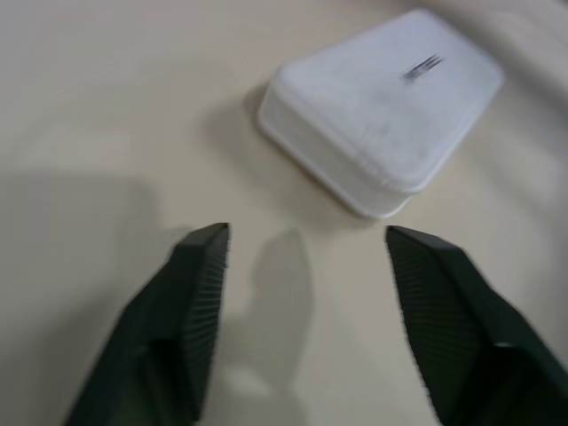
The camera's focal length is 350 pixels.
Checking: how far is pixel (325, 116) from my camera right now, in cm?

14.4

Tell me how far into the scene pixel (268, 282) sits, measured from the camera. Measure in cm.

13.0

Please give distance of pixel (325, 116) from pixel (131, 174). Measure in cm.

8.0

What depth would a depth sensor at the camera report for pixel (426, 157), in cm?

14.7

